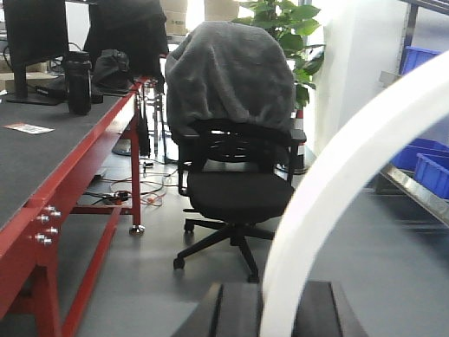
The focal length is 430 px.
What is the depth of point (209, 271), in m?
2.03
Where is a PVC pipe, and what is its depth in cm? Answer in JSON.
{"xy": [390, 126], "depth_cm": 7.7}
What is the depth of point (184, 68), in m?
2.02
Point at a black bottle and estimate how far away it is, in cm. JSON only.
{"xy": [79, 82], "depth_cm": 146.1}
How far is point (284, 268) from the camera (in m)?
0.08
